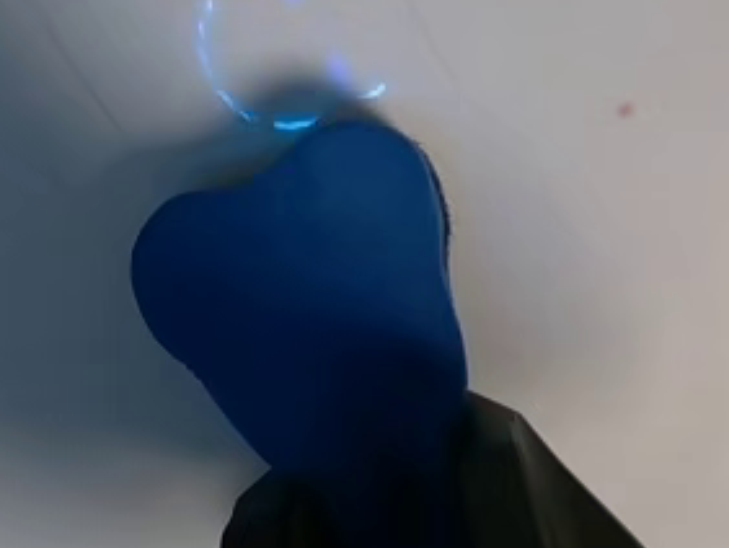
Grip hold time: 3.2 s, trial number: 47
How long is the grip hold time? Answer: 3.2 s
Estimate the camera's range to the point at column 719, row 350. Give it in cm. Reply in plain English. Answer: It's about 14.6cm away.
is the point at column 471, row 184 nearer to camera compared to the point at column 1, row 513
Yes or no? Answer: Yes
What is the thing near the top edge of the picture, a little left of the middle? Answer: It is a glowing, curved line of light, like part of a ring.
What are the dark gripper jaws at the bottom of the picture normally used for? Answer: Grasping and holding things.
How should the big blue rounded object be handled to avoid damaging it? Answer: With light, steady pressure.
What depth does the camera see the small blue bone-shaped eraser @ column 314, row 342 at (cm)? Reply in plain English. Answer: It's roughly 12.4cm from the lens.
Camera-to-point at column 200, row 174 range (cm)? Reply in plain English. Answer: I'd say 12.9cm.
